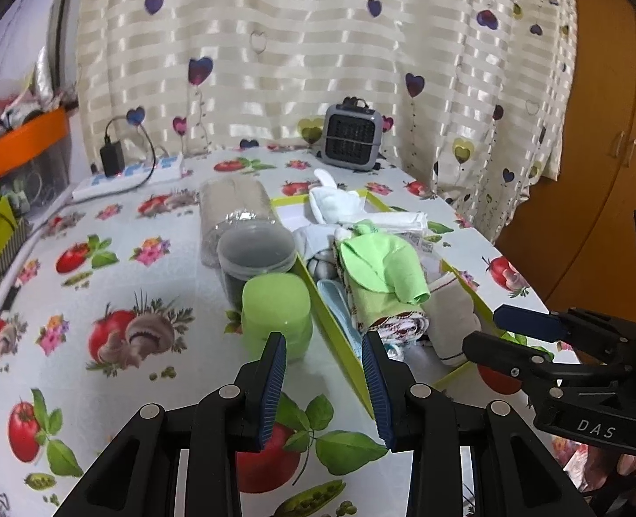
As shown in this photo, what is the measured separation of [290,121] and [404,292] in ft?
1.796

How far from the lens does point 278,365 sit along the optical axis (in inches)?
3.91

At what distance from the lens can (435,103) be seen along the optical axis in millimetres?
526

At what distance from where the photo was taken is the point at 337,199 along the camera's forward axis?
13.24 inches

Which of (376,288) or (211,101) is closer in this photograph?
(376,288)

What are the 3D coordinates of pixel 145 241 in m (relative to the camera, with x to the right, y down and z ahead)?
(-0.229, -0.025, 0.308)

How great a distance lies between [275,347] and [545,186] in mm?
1063

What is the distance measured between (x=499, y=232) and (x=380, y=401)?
1.037 m

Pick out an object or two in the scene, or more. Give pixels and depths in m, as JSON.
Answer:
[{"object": "grey lid", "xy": [256, 252], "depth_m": 0.222}, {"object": "small grey heater", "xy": [351, 135], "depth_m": 0.500}, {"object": "green-lidded jar", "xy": [276, 312], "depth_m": 0.177}]

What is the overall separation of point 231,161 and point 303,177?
0.178 m

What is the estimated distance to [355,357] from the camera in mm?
187

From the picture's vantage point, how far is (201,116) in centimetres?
50.3

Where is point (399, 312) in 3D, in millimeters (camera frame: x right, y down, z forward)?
(58, 38, 184)

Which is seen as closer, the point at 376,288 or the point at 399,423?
the point at 399,423

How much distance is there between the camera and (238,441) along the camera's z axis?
6.2 cm

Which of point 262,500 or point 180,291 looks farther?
point 180,291

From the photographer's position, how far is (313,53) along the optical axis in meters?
0.482

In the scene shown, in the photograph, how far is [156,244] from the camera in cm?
30.5
